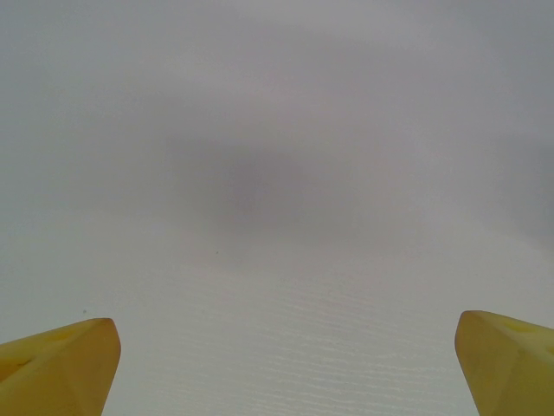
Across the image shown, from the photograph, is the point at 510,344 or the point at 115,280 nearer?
the point at 510,344

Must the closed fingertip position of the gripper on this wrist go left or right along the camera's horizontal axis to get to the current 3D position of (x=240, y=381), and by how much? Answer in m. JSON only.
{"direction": "left", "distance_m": 0.025}

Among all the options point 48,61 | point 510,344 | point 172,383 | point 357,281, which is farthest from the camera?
point 48,61

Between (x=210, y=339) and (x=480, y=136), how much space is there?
0.933 feet

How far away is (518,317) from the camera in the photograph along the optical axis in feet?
0.836

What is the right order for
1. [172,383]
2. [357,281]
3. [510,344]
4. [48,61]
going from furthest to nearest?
1. [48,61]
2. [357,281]
3. [172,383]
4. [510,344]

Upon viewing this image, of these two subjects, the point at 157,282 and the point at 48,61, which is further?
the point at 48,61

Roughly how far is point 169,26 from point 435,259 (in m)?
0.305

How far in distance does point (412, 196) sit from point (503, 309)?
108 mm

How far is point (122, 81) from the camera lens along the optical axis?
28.4 centimetres

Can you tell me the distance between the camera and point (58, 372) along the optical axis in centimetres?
7.1

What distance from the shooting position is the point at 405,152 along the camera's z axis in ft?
0.949

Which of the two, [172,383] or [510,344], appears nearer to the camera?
[510,344]

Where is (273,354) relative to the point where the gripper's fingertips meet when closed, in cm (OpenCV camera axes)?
(-0.3, 6.5, 13.8)

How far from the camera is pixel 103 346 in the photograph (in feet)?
0.288

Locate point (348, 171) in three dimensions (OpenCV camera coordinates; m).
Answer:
(0.061, -0.030, 0.279)

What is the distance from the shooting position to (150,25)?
12.00 inches

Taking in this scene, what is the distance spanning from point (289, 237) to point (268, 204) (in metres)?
0.031

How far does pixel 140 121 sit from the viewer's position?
10.81 inches

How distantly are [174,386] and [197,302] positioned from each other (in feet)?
0.178

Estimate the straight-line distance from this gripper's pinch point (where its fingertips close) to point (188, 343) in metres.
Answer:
0.158

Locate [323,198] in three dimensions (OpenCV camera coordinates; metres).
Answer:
(0.039, -0.007, 0.269)

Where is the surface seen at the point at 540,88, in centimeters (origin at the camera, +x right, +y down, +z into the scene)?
(25.8, -11.5, 32.6)

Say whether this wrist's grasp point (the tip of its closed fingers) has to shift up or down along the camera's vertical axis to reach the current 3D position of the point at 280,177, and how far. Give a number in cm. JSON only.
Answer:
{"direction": "up", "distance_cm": 5.9}

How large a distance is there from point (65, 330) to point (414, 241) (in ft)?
0.798

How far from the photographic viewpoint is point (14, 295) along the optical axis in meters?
0.227

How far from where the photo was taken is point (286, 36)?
1.034ft
